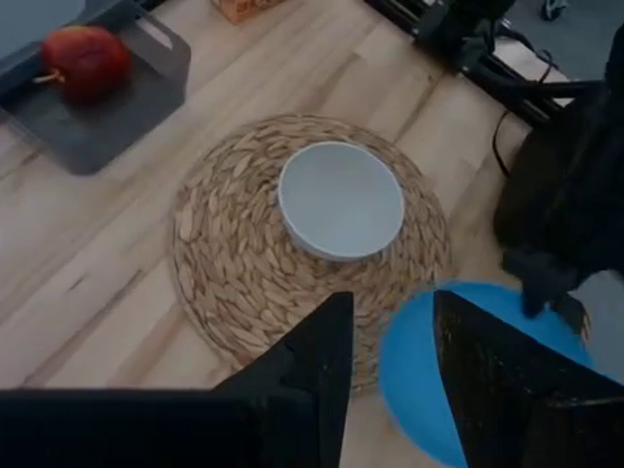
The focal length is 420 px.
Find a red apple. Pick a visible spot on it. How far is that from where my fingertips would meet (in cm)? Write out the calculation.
Where the fingertips would meet: at (399, 312), depth ≈ 11.0 cm
Red apple: at (87, 59), depth ≈ 46.3 cm
Ahead = object depth - fingertip depth = 46.3 - 11.0 = 35.3 cm
Right of the fingertips ≈ -31.3 cm
Down from the fingertips ≈ -21.8 cm
Straight-line distance = √(ahead² + right² + down²) = √(35.3² + (-31.3)² + (-21.8)²) = 52.0 cm
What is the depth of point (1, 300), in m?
0.413
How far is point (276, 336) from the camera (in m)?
0.479
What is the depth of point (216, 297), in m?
0.474
